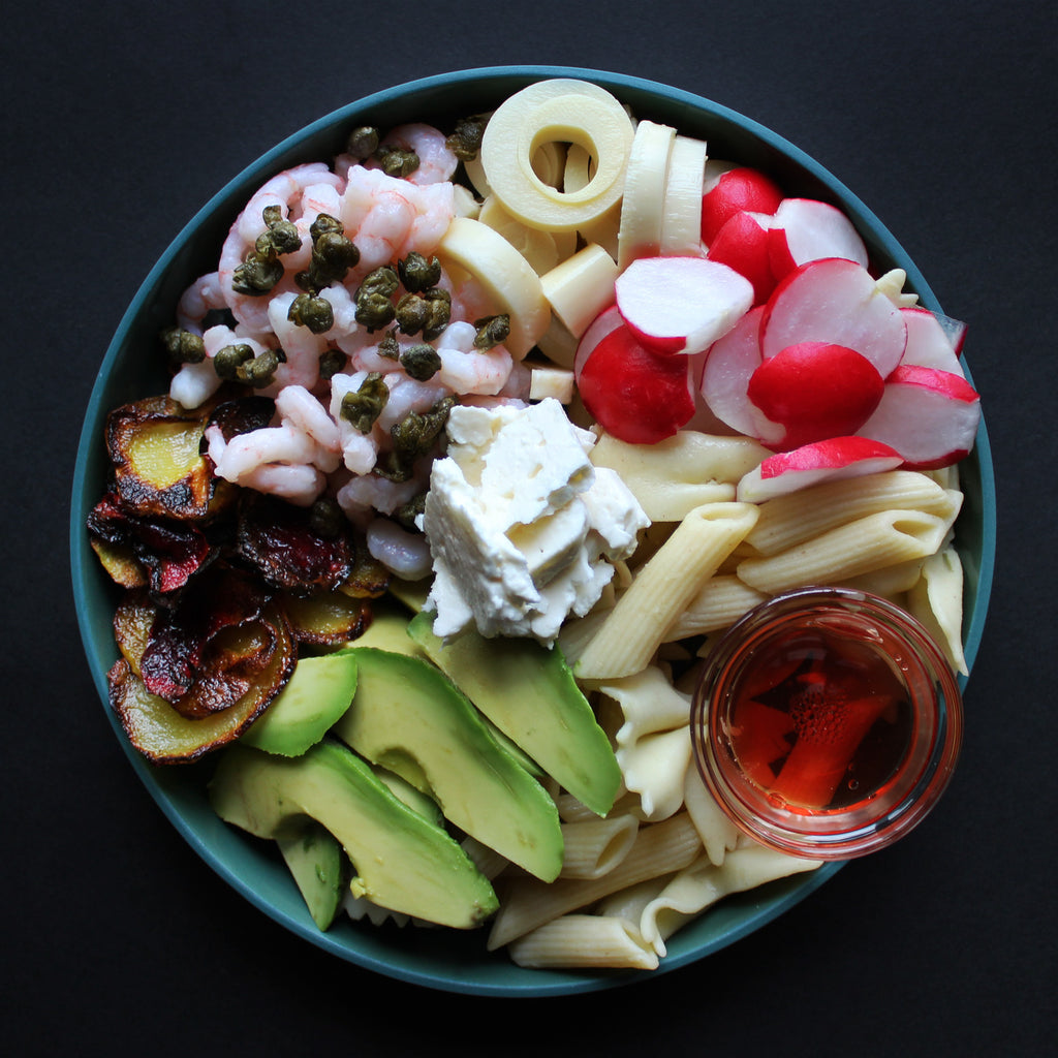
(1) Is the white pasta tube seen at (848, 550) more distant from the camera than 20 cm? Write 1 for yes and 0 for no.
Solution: 1
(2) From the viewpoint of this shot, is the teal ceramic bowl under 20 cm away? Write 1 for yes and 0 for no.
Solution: 0
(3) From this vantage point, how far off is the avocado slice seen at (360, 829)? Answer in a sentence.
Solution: Seen from the camera, the avocado slice seen at (360, 829) lies at a depth of 30.6 cm.
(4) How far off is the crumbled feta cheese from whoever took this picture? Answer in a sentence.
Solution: The camera is separated from the crumbled feta cheese by 28.9 cm.
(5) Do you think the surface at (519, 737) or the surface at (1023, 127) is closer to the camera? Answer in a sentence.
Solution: From the camera's viewpoint, the closer of the surface at (519, 737) and the surface at (1023, 127) is the surface at (519, 737).
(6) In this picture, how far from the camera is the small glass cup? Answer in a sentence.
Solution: Looking through the camera, the small glass cup is about 31.1 cm away.
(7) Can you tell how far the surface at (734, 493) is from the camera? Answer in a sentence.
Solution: The camera is separated from the surface at (734, 493) by 31.2 cm.
